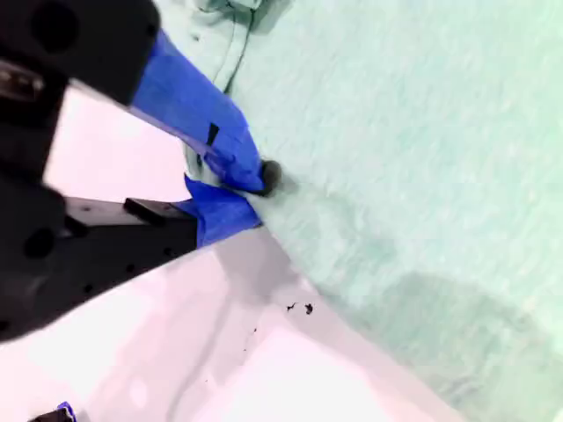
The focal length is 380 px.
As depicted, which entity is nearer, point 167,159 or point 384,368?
point 384,368

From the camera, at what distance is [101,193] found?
7.84 inches

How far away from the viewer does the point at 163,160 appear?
186 millimetres

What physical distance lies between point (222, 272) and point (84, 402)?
0.321ft

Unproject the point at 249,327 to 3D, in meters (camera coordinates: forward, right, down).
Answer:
(0.150, -0.020, 0.054)

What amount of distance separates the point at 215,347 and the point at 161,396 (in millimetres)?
35

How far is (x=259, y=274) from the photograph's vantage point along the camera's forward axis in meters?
0.154

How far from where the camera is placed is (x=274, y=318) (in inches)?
5.76

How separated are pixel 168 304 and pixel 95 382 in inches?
2.22

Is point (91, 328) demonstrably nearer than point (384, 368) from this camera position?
No

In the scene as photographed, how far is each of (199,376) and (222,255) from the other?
2.12 inches

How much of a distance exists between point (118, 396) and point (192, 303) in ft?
0.193

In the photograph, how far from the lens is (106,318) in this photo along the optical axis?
18.3 centimetres

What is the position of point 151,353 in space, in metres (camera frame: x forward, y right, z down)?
(0.168, -0.065, 0.072)

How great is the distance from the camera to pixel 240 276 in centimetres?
15.7

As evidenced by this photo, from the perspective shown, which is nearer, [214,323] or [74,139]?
[214,323]

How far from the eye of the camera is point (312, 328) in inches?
5.48

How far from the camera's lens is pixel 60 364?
0.626ft

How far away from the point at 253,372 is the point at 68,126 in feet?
0.585

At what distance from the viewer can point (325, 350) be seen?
0.136 metres

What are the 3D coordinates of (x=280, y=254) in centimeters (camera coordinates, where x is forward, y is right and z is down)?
(15.0, -0.8, 2.2)
